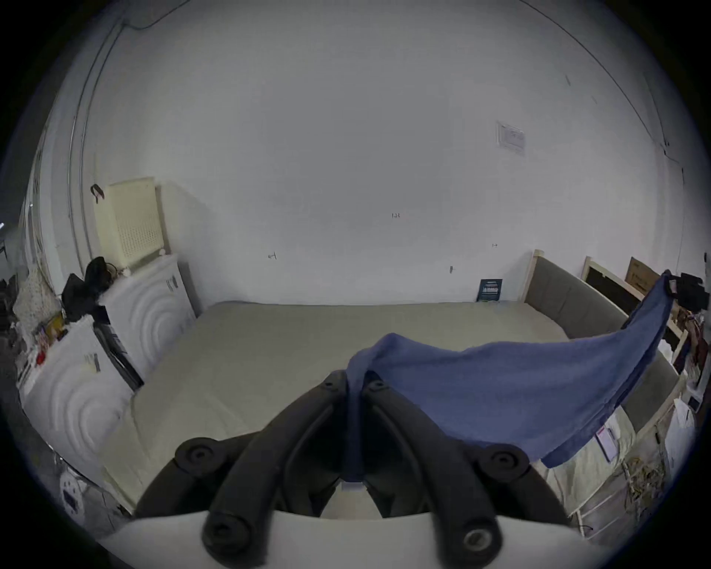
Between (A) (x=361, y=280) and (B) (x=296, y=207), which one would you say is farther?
(A) (x=361, y=280)

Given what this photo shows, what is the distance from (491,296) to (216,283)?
5.623 feet

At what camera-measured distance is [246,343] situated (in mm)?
797

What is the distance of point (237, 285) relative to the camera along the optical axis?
1.115 m

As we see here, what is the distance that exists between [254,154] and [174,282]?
0.809 m

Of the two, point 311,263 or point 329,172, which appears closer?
point 329,172

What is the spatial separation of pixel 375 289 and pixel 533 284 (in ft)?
3.272

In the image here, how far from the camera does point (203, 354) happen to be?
706 millimetres

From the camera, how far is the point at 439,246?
1.023 m

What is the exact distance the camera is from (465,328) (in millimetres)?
888

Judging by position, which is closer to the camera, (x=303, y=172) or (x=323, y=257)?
(x=303, y=172)

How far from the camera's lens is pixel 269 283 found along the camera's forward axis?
1108mm

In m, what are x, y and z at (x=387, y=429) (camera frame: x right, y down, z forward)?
(0.012, 0.053, 0.066)

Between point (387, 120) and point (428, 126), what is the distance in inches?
7.73

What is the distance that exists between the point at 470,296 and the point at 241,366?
1.242 metres

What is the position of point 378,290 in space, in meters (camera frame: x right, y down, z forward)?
(0.119, 0.029, 1.129)

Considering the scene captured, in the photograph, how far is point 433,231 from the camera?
3.248 feet

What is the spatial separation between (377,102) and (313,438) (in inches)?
43.90

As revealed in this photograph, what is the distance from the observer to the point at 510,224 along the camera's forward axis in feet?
3.130

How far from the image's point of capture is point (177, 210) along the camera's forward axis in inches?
35.42

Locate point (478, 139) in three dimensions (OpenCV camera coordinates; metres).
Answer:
(0.614, -0.732, 0.769)
